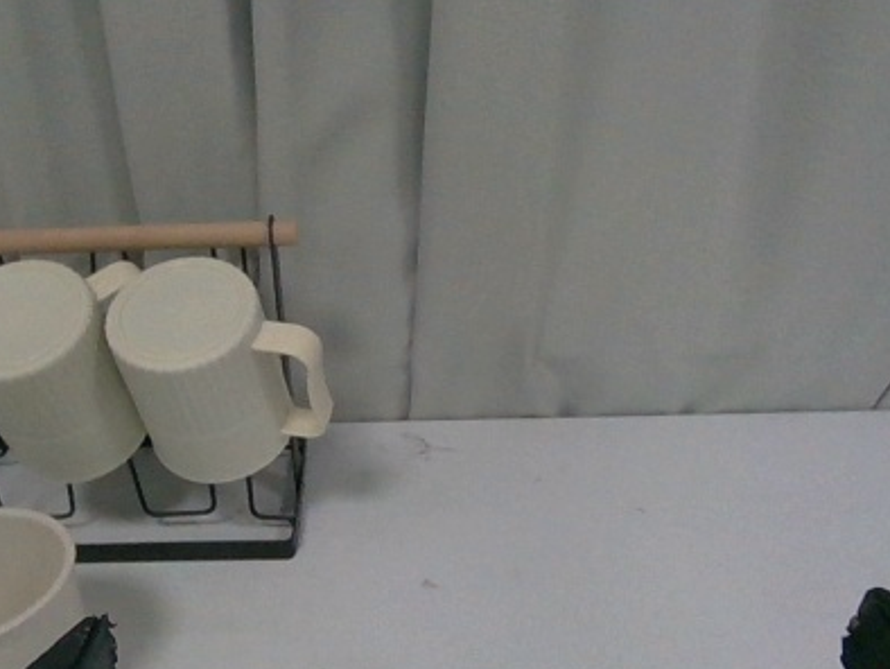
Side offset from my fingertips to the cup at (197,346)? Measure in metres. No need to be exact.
Just about 0.09 metres left.
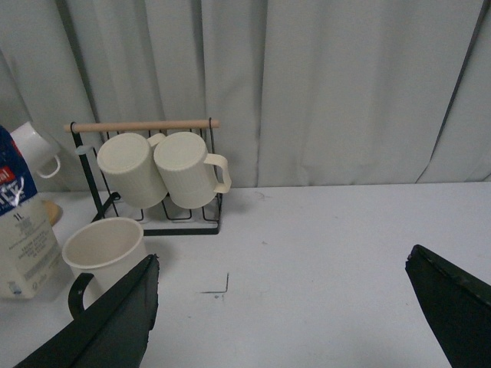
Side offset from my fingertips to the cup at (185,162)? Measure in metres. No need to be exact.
Just about 0.09 metres left.
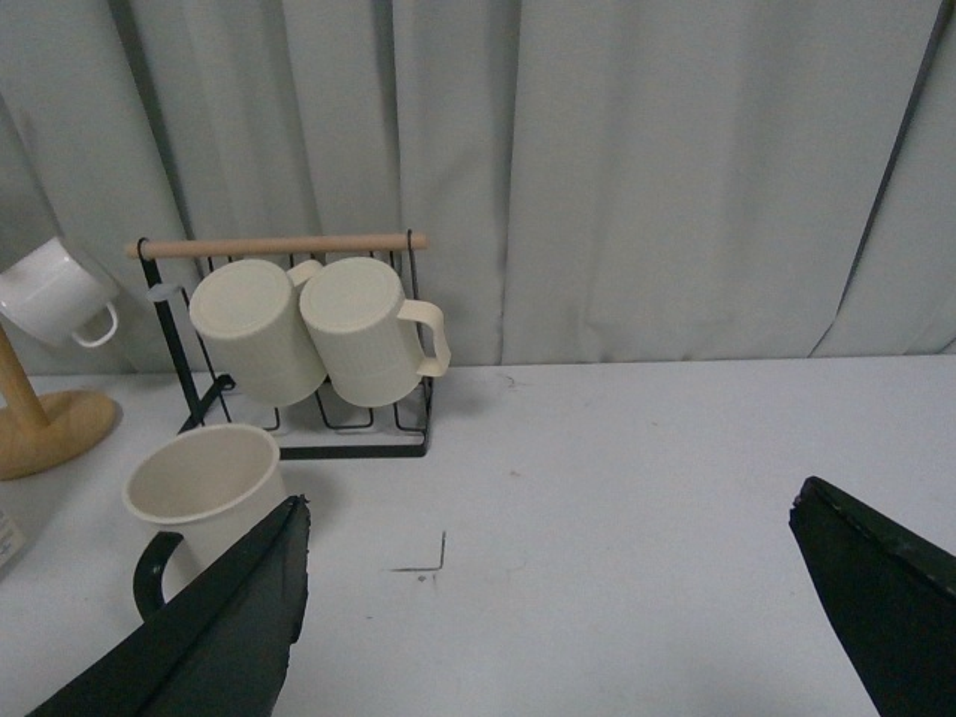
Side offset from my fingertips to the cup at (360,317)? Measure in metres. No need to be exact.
Just about 0.09 metres left.
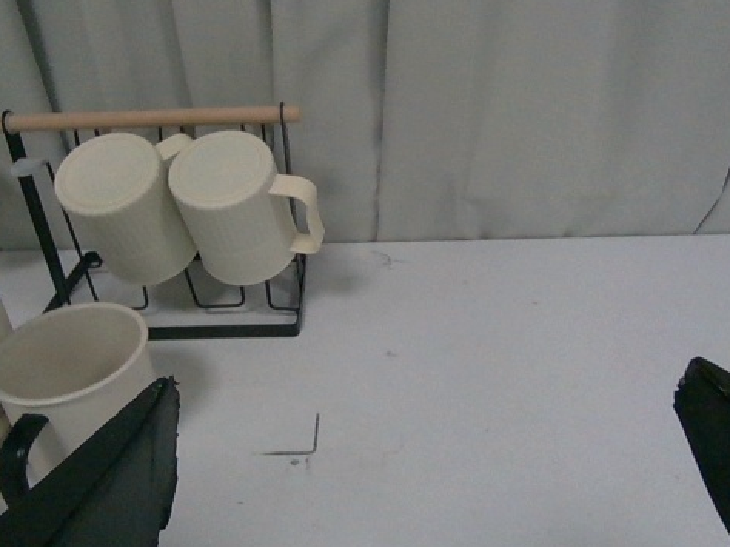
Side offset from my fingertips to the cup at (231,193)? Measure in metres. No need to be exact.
Just about 0.09 metres left.
